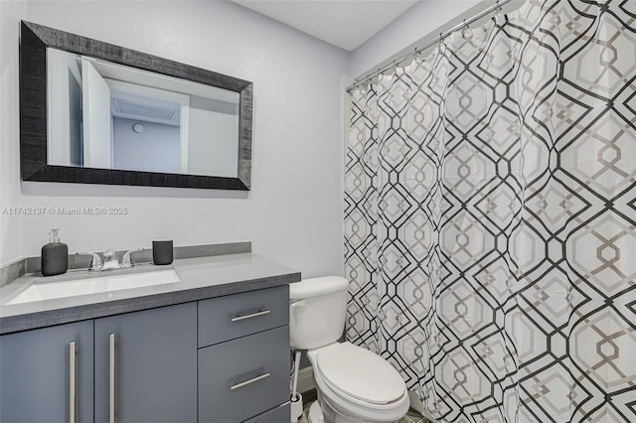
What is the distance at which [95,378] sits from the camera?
2.85 ft

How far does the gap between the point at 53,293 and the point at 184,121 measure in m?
0.98

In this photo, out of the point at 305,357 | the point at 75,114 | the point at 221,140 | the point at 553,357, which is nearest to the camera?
the point at 553,357

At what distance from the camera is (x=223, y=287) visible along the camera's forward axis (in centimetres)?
107

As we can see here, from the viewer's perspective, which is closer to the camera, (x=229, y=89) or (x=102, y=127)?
(x=102, y=127)

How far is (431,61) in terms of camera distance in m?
1.53

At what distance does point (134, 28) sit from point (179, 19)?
0.24 m

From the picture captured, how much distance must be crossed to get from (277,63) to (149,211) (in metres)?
1.23

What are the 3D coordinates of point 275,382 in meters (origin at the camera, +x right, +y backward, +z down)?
(-0.18, -1.22, 0.74)

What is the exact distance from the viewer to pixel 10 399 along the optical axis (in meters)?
0.77

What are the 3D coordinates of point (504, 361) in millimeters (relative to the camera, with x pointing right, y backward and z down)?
(808, -1225, 653)

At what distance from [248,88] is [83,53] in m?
0.78

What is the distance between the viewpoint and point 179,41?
155 cm

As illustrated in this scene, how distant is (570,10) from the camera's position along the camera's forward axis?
984 mm

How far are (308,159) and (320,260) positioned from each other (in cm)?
75

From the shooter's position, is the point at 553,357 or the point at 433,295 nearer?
the point at 553,357

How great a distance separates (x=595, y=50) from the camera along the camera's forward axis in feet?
3.10

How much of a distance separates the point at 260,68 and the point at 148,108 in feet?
2.41

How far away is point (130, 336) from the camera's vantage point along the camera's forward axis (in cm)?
92

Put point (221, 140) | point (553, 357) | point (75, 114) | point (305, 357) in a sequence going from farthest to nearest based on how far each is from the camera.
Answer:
point (305, 357), point (221, 140), point (75, 114), point (553, 357)

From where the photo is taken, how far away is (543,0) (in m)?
1.04

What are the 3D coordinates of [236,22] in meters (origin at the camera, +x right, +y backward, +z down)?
(-0.50, -1.72, -1.15)
